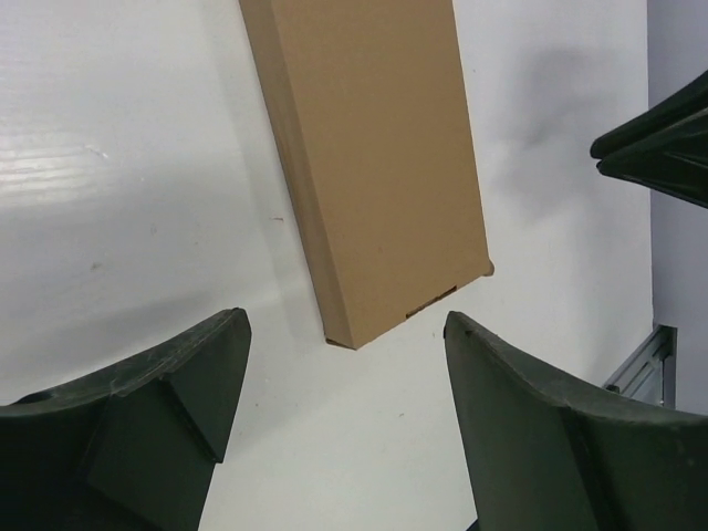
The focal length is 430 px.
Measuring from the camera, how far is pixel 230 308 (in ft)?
0.731

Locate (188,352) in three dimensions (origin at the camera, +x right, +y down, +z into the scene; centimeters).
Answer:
(-3.9, 2.0, 10.0)

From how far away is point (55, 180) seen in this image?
0.173 meters

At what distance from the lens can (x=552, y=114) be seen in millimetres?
414

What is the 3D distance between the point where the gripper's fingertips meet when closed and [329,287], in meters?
0.089

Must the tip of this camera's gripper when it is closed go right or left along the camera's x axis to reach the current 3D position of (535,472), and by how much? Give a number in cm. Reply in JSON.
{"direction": "right", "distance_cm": 3.4}

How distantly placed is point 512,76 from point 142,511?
0.395 meters

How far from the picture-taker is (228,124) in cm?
21.5

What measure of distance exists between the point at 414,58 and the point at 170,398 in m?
0.231

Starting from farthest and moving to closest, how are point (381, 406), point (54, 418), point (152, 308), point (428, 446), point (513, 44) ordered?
1. point (513, 44)
2. point (428, 446)
3. point (381, 406)
4. point (152, 308)
5. point (54, 418)

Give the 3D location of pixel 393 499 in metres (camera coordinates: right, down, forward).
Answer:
(0.028, 0.167, 0.308)

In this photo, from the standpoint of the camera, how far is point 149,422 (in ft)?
0.264

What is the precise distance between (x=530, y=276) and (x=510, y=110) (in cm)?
15.2

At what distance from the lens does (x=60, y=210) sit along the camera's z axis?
6.87 inches

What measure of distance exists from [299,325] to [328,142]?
103 mm

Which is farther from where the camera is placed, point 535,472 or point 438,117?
point 438,117

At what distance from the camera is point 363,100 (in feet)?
0.756

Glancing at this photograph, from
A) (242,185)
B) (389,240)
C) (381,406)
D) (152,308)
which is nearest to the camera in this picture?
(152,308)

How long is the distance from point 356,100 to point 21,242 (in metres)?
0.164

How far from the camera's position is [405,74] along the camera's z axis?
0.247 m

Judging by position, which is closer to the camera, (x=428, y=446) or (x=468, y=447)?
(x=468, y=447)

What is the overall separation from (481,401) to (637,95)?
0.617 meters

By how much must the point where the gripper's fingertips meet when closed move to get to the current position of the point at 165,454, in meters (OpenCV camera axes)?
(-0.034, 0.022, -0.063)

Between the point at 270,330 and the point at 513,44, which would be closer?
the point at 270,330

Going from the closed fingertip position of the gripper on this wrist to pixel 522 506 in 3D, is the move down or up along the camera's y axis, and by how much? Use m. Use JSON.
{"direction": "down", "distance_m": 0.027}

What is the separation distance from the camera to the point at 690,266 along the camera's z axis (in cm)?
61.3

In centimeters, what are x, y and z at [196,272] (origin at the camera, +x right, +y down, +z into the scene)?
(-7.7, 0.3, 21.1)
